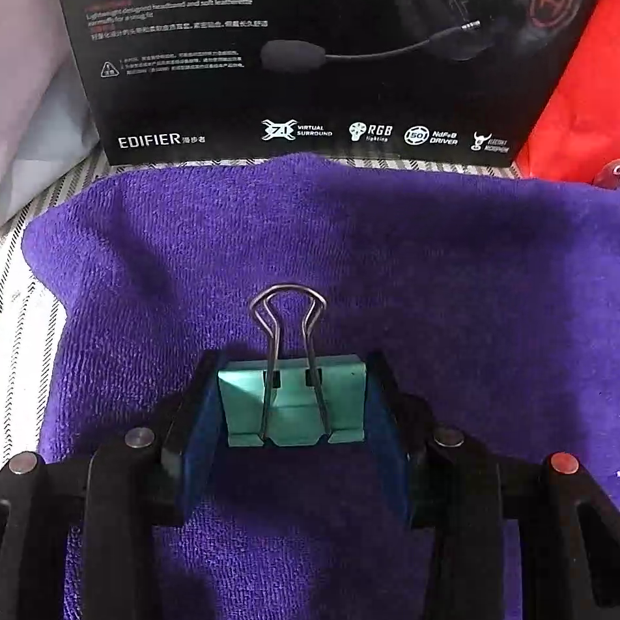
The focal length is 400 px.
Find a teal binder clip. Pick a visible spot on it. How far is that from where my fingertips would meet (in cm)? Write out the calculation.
Where the fingertips would meet: pixel (291, 363), depth ≈ 13.1 cm
Teal binder clip: pixel (286, 402), depth ≈ 10.8 cm
Ahead = object depth - fingertip depth = 10.8 - 13.1 = -2.3 cm
Right of the fingertips ≈ -0.2 cm
Down from the fingertips ≈ 0.6 cm
Distance = √(ahead² + right² + down²) = √((-2.3)² + (-0.2)² + 0.6²) = 2.4 cm
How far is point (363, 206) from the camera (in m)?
0.13
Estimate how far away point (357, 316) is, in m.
0.14
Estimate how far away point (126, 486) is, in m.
0.06
